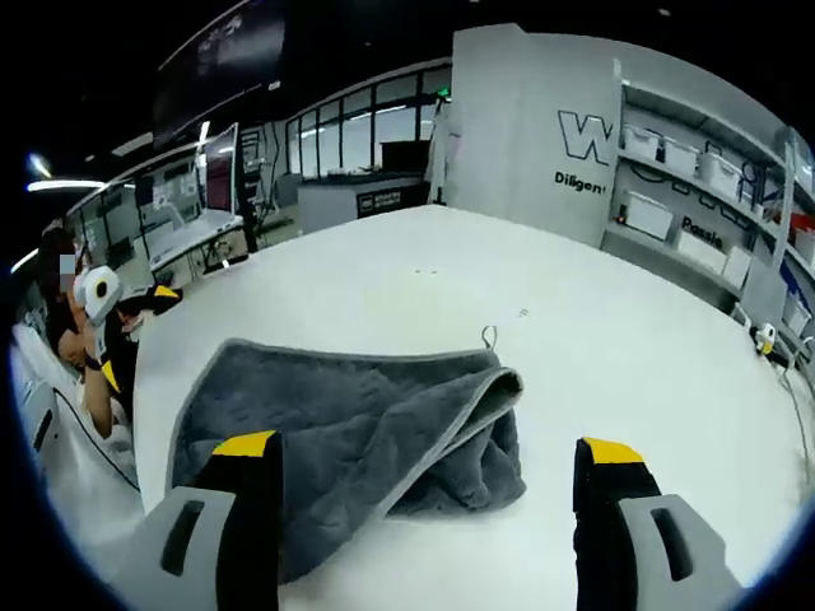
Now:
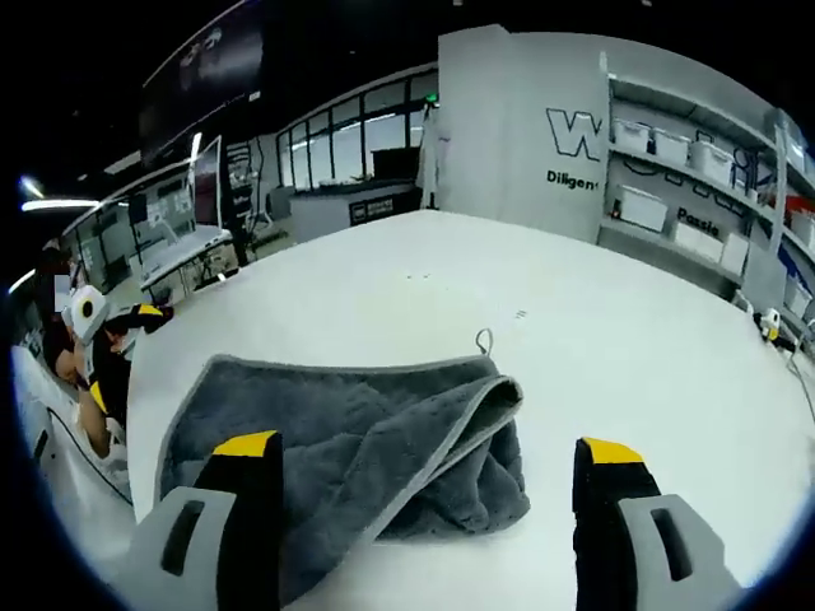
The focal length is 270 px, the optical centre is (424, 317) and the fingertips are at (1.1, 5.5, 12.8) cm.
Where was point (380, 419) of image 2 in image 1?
[392, 403]
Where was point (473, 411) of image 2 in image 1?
[479, 398]
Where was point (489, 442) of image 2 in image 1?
[491, 427]
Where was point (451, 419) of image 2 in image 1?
[458, 404]
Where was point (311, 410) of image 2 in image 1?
[324, 395]
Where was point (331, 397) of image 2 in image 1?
[345, 383]
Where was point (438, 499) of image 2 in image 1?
[445, 476]
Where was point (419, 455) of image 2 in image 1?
[430, 435]
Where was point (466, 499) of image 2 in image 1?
[470, 478]
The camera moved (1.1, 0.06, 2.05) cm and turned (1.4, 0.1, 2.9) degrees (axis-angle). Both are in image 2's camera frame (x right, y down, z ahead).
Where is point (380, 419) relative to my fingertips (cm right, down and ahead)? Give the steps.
In image 1: (392, 403)
Lens distortion: too large to triangulate
Depth by eye ≈ 23.1 cm
Right of the camera ≈ -4.0 cm
Down from the camera ≈ 9.2 cm
From the fingertips = (right, down, depth) - fingertips = (-4.0, 9.2, 23.1) - (1.1, 5.5, 12.8) = (-5.1, 3.7, 10.3) cm
Between the fingers? no
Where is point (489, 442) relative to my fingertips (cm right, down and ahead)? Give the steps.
In image 1: (491, 427)
Lens distortion: too large to triangulate
Depth by eye ≈ 17.5 cm
Right of the camera ≈ 4.7 cm
Down from the camera ≈ 8.9 cm
From the fingertips = (right, down, depth) - fingertips = (4.7, 8.9, 17.5) - (1.1, 5.5, 12.8) = (3.6, 3.4, 4.7) cm
Between the fingers? no
